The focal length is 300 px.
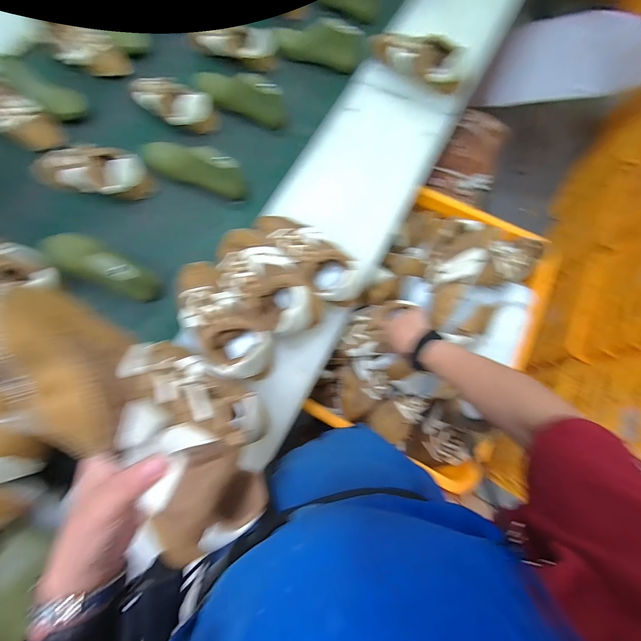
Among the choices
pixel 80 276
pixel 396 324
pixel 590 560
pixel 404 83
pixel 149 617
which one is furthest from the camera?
pixel 404 83

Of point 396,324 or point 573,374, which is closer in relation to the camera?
point 396,324

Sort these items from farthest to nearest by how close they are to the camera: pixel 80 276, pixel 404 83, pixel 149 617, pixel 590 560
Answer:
1. pixel 404 83
2. pixel 80 276
3. pixel 149 617
4. pixel 590 560

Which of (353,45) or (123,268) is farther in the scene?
(353,45)

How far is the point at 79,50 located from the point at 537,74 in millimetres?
1450

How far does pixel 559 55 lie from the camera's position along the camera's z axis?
1.02 m

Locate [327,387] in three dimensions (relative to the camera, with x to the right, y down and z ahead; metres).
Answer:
(0.015, 0.139, 0.621)

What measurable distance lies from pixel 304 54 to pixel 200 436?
3.154 feet

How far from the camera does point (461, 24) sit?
809 mm

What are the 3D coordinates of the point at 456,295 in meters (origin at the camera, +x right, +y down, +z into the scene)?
(0.246, -0.045, 0.540)

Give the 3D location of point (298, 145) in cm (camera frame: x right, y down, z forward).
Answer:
(-5.1, -40.3, 68.5)

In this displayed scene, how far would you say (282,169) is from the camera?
676 mm

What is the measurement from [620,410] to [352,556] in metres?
0.89

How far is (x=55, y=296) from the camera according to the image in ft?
0.58

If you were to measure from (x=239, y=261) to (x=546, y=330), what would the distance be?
1127 mm

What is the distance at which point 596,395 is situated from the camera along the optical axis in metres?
0.80

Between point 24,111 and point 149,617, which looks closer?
point 149,617

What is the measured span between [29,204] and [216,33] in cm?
60.4

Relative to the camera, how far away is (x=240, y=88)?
67.6cm

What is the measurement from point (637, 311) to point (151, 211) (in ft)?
4.05

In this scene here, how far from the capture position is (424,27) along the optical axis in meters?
0.84

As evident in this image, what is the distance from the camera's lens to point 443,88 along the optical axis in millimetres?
677

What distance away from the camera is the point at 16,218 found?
0.62 meters
